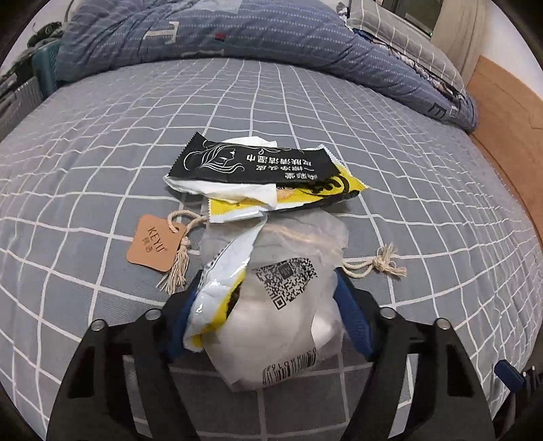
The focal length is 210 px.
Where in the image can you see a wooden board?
[508, 118]

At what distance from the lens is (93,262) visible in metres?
0.096

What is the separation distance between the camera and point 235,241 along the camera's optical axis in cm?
10.3

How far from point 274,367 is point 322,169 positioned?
0.129 metres

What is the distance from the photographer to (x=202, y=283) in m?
0.090

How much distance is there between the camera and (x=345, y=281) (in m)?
0.094

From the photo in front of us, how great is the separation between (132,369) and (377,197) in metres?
0.230

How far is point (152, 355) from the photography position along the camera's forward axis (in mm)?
51

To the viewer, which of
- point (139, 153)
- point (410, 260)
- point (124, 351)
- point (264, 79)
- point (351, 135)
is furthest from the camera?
point (264, 79)

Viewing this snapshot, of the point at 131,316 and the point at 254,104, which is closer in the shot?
the point at 131,316

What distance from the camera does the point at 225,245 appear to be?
0.106 meters

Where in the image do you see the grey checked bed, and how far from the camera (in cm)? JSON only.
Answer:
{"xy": [101, 170], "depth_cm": 14.5}

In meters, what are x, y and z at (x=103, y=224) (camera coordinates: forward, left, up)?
(0.113, 0.117, -0.001)

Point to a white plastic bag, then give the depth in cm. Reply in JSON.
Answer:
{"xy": [281, 325], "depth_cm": 8.2}

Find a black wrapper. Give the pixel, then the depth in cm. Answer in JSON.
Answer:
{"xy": [251, 163], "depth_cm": 13.8}

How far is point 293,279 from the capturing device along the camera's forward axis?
0.306 feet

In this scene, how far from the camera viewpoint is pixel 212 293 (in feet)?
0.271

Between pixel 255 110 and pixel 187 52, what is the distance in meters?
0.508

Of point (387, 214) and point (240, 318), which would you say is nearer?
point (240, 318)

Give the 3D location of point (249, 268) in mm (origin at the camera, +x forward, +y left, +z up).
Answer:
(93, 9, -21)

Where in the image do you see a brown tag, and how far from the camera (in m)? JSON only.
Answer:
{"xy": [154, 242], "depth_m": 0.113}

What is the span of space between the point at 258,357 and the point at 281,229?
0.220 feet

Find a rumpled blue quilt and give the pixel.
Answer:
(237,34)
